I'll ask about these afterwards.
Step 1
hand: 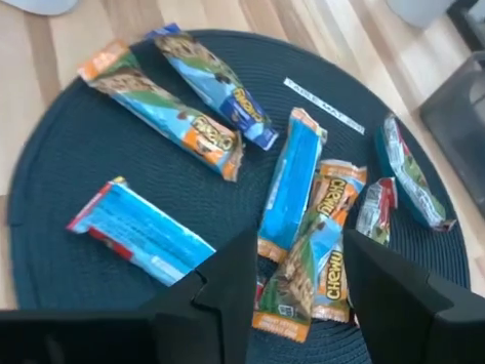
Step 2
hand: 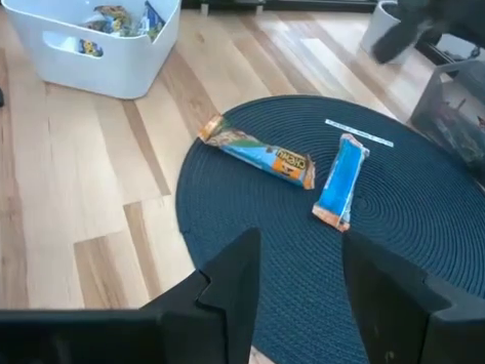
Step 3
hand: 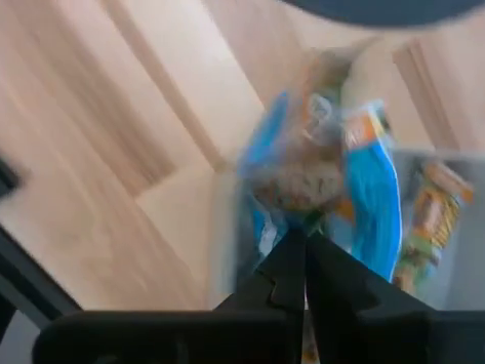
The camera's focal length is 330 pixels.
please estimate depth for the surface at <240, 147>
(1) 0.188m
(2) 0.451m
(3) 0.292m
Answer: (1) 0.188m
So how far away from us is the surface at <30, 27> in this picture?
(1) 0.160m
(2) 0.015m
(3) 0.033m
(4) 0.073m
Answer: (1) 0.160m
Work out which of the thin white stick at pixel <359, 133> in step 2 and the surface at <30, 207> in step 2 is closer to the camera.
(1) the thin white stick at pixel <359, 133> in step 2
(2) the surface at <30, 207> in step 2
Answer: (2) the surface at <30, 207> in step 2
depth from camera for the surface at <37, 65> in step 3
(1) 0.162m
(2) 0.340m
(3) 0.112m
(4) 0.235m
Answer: (1) 0.162m
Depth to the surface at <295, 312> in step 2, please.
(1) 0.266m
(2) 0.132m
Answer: (1) 0.266m
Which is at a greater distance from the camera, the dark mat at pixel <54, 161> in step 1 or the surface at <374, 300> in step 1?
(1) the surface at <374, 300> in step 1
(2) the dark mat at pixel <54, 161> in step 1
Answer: (2) the dark mat at pixel <54, 161> in step 1
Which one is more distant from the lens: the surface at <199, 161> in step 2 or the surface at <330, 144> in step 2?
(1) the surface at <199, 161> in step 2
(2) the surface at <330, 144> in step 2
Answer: (2) the surface at <330, 144> in step 2
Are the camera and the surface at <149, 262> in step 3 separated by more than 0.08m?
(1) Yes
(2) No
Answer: (1) Yes
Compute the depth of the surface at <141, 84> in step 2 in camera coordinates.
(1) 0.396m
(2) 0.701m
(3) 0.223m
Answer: (1) 0.396m
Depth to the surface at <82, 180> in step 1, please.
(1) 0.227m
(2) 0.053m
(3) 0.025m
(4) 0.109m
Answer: (1) 0.227m
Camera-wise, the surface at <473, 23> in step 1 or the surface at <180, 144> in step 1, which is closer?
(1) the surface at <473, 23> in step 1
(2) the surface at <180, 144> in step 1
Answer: (2) the surface at <180, 144> in step 1
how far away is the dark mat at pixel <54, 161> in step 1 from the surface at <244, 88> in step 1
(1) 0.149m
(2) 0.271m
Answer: (1) 0.149m
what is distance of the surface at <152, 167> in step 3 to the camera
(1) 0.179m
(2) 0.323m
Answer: (1) 0.179m
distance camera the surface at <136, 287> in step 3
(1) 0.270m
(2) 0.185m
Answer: (2) 0.185m
